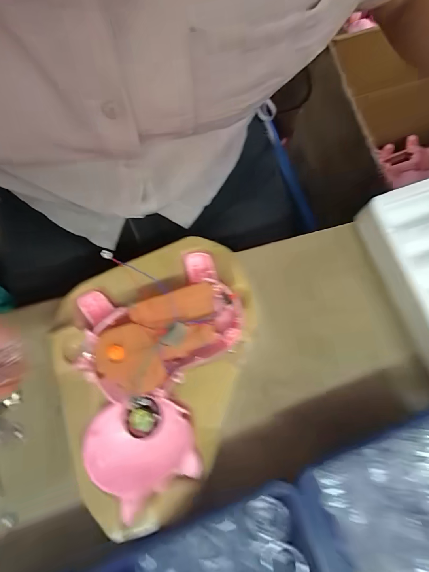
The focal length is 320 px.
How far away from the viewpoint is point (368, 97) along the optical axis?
50.6 centimetres

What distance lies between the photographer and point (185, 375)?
0.234 meters

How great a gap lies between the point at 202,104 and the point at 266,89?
48 mm

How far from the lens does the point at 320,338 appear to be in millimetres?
290

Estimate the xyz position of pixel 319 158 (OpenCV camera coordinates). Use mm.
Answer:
(197, -240, 585)

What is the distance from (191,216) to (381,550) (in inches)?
12.21

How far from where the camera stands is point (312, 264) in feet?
0.991

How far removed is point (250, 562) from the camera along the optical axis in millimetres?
231

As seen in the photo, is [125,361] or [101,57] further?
[125,361]

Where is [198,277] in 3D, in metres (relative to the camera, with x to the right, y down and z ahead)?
(-0.015, -0.008, 0.275)

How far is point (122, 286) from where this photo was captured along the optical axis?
0.265 meters

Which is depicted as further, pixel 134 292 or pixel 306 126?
pixel 306 126

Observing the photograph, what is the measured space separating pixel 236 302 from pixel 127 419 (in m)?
0.116

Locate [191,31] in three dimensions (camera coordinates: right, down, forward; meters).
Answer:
(-0.013, -0.142, 0.168)

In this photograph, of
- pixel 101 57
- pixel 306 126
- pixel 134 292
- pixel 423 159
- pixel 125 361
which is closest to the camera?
pixel 101 57

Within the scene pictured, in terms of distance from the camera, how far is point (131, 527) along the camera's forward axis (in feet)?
0.709

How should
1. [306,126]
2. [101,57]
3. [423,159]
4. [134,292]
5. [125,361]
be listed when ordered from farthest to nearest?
[423,159] → [306,126] → [134,292] → [125,361] → [101,57]

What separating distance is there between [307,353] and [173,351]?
0.436 ft

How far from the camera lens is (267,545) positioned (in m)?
0.228

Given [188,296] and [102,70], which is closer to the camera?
[102,70]

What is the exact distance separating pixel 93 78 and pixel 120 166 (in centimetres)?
9.5

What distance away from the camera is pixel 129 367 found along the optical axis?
0.222 meters

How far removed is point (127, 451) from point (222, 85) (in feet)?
0.844
